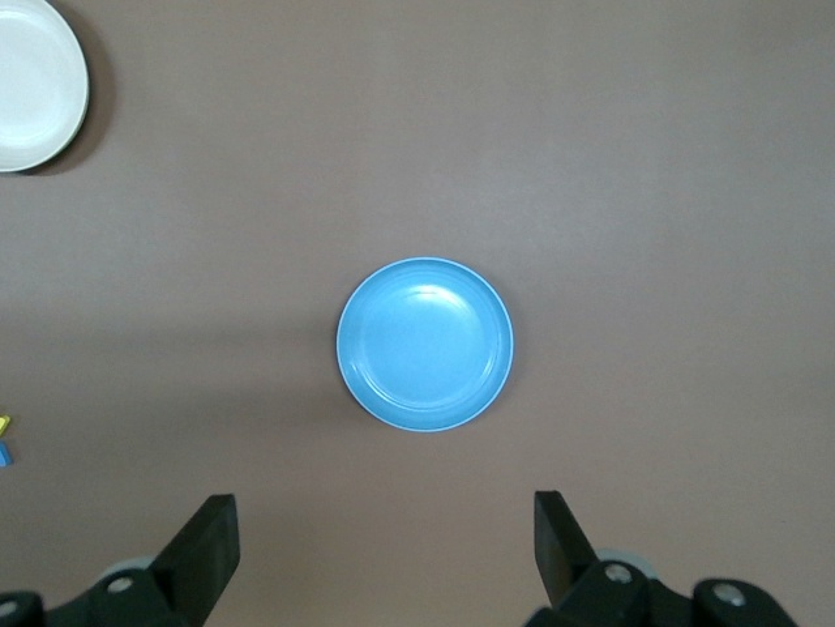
| the blue plate at (425, 345) left-right relation to gripper | right |
| fingertips to the blue plate at (425, 345) along approach axis (cm) | 41.8 |
